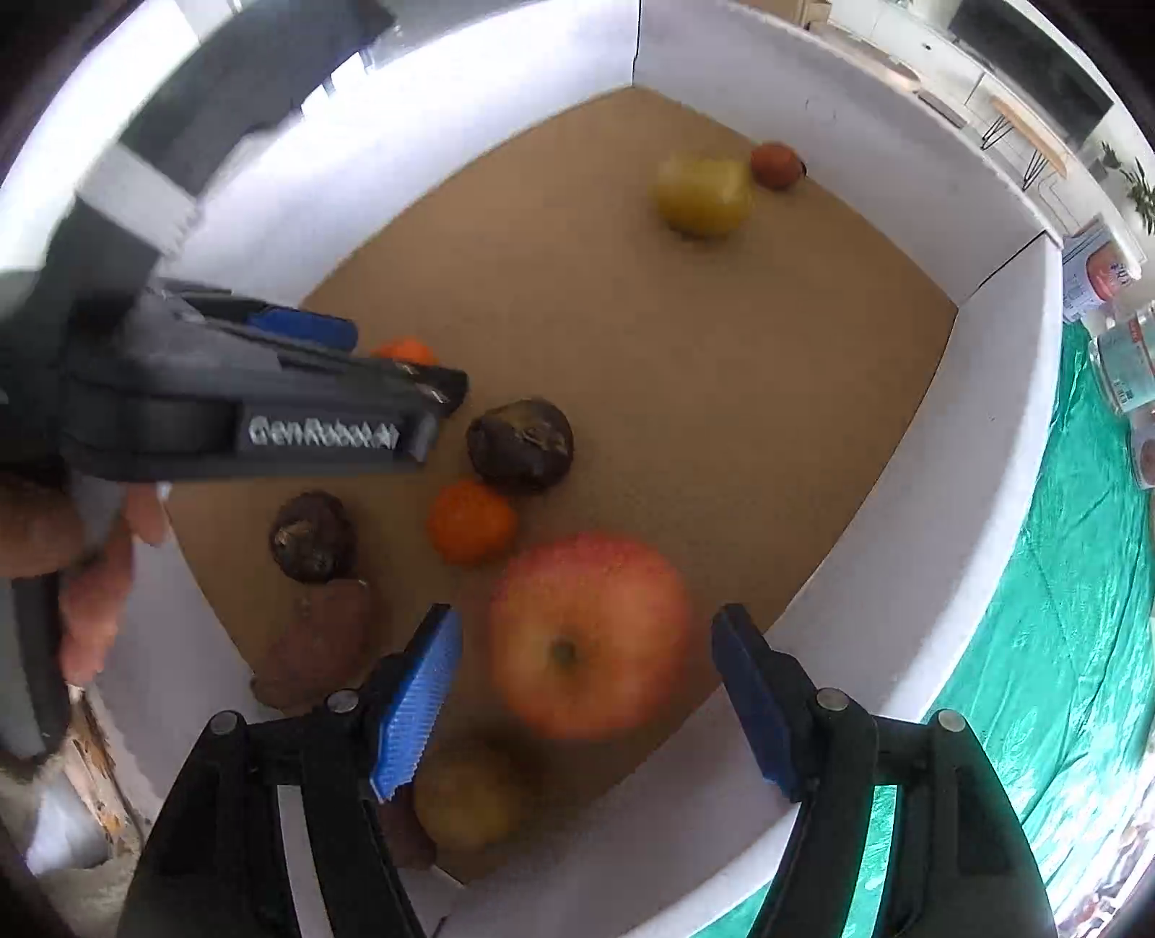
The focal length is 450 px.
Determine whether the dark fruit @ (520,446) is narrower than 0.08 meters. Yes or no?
yes
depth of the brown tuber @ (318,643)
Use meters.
0.143 meters
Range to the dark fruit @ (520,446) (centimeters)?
15.5 centimeters
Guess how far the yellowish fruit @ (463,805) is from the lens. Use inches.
5.2 inches
